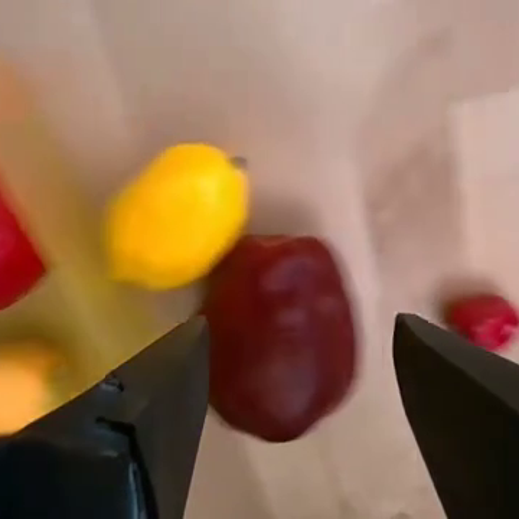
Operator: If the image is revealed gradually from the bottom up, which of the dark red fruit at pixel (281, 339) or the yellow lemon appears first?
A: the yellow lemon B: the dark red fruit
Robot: B
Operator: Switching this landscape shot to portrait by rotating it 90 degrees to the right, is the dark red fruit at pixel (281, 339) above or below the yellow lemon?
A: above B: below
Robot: B
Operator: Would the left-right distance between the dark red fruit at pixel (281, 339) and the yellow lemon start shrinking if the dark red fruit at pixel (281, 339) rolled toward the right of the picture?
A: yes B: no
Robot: B
